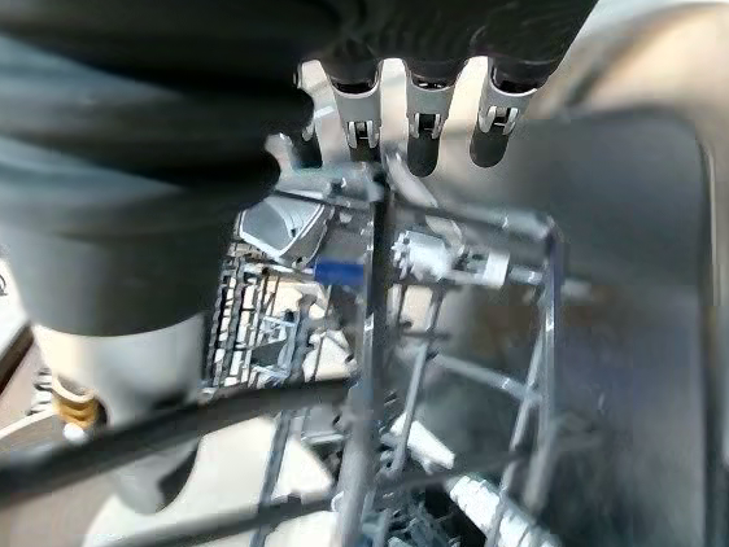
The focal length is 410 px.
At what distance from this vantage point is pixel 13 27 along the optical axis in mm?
43

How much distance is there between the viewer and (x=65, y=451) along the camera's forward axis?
7.3 centimetres

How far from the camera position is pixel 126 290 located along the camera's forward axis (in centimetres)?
6.4

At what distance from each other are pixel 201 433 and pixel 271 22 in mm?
79

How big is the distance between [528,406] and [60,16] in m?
0.201

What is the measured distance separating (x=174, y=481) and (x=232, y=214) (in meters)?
0.076

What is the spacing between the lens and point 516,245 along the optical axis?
0.652 ft

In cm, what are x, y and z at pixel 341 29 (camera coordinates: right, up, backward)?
(-0.3, 3.6, -6.2)

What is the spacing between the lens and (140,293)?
6.6cm

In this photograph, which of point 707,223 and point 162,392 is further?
point 707,223

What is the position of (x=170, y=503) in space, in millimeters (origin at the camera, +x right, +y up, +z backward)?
(-52, -61, -108)

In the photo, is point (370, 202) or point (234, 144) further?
point (370, 202)

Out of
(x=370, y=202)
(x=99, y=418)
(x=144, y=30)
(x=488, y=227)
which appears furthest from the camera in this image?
(x=488, y=227)

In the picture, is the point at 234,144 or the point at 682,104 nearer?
the point at 234,144

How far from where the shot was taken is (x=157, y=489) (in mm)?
100

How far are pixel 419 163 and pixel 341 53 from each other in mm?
100

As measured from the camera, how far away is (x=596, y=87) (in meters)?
0.243

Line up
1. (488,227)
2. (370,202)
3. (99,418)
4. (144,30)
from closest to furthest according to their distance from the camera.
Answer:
(144,30) → (99,418) → (370,202) → (488,227)

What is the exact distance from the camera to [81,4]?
41 millimetres

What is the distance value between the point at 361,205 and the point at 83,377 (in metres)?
0.103

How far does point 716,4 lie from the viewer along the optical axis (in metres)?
0.200

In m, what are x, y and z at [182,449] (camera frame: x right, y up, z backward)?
(-0.042, -0.040, -0.093)
